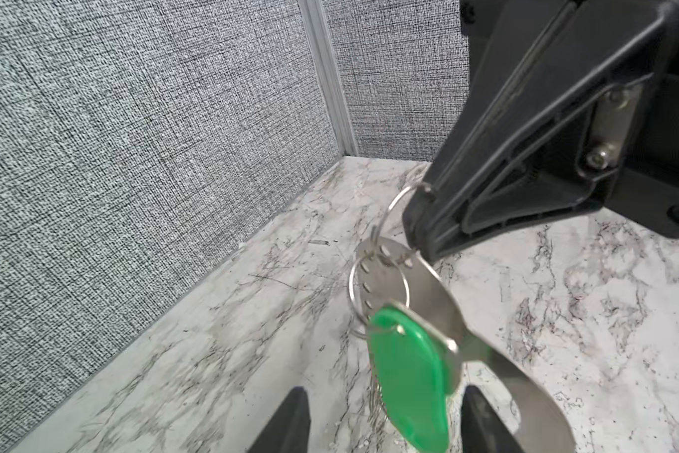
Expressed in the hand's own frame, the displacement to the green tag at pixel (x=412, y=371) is 9 millimeters right, 15 millimeters up and 1 millimeter back.
